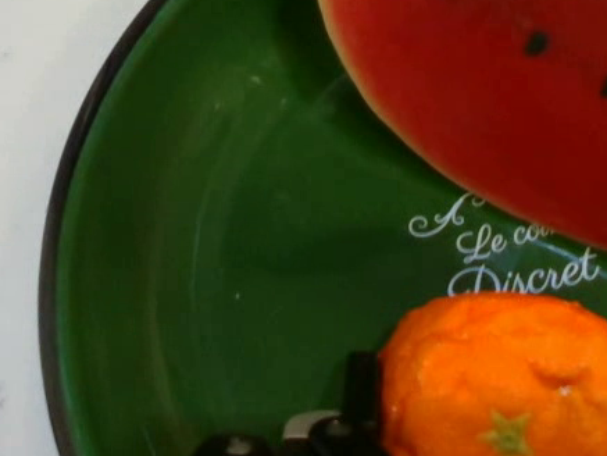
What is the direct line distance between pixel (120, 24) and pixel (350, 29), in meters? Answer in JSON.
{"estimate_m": 0.086}
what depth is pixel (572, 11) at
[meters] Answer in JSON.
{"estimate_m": 0.160}
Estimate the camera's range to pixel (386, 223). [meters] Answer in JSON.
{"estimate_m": 0.225}
